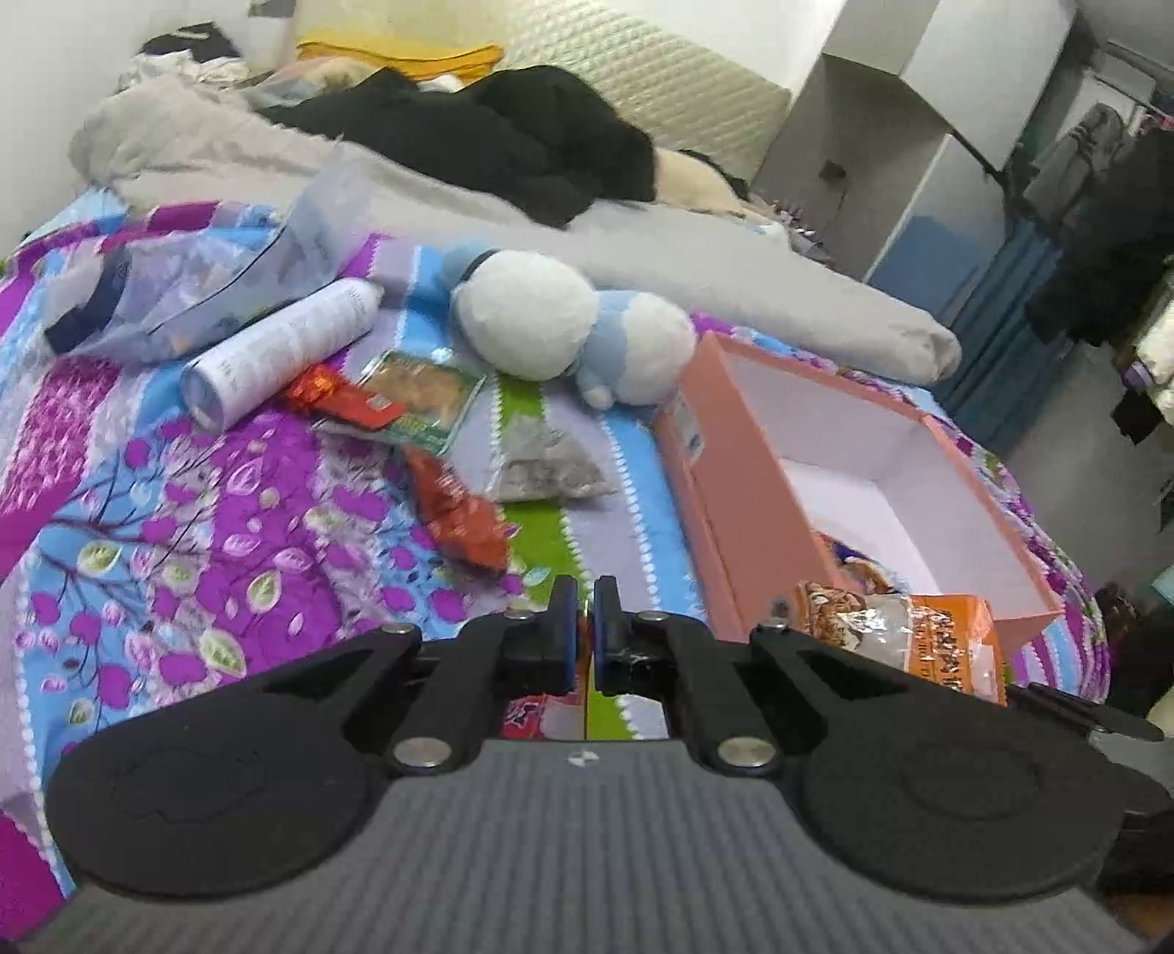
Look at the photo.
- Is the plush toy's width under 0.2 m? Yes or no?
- yes
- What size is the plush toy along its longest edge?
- approx. 0.239 m
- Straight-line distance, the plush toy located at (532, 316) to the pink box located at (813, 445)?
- approx. 0.348 m
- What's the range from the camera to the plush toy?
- approx. 0.473 m
